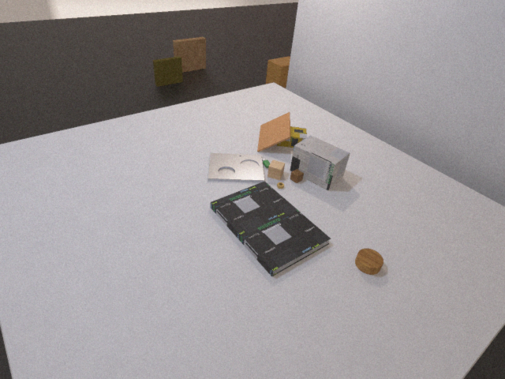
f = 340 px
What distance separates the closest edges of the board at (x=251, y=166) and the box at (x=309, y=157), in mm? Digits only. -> 74
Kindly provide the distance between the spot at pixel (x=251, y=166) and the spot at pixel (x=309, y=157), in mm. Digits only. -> 160
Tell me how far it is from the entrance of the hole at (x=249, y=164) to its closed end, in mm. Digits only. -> 4
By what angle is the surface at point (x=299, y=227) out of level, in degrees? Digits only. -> 0
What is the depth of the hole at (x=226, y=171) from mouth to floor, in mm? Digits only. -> 6
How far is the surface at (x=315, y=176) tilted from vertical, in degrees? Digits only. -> 0
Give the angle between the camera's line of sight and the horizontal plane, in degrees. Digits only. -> 38
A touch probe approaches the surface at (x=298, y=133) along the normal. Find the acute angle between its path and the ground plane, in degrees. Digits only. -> 90
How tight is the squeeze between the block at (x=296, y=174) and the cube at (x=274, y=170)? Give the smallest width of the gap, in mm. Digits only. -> 22
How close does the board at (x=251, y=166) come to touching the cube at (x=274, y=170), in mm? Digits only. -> 10
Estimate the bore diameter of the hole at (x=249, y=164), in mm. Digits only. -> 51
